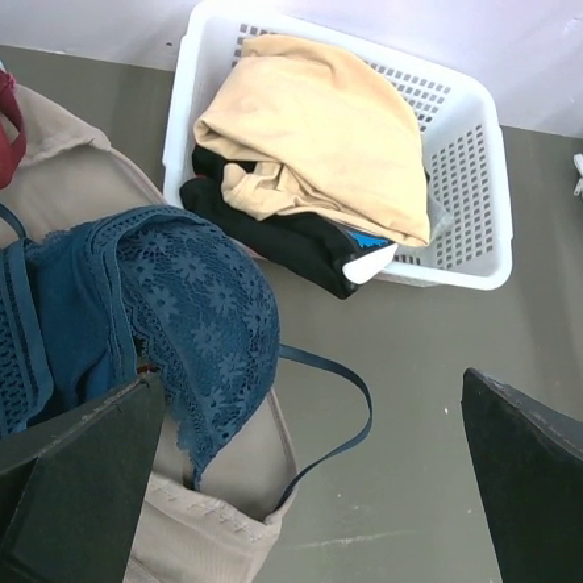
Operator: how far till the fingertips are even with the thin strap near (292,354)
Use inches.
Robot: Close to 4.2in.
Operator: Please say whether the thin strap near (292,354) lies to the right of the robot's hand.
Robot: No.
